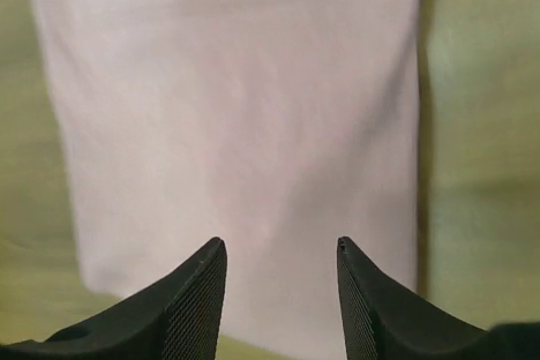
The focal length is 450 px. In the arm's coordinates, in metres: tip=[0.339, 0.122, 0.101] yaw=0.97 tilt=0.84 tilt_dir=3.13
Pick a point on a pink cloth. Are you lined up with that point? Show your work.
Pink cloth: pixel (231, 55)
Going straight down, the gripper lands at: (374, 198)
Error right in the picture ≈ -0.078 m
Error up in the picture ≈ 0.070 m
Picture right, in the arm's axes = (cos(yaw), sin(yaw)) = (cos(0.97), sin(0.97)) = (0.565, 0.825)
Picture up, in the arm's axes = (-sin(yaw), cos(yaw)) = (-0.825, 0.565)
Move = error right × picture right + error up × picture up = -0.078 × (0.565, 0.825) + 0.070 × (-0.825, 0.565) = (-0.102, -0.025) m
Target = tip + move = (0.339, 0.122) + (-0.102, -0.025) = (0.237, 0.097) m
Distance to move = √((-0.102)² + (-0.025)²) = 0.105 m
Lined up (within 0.02 m)? 0.105 ≥ 0.02, so no
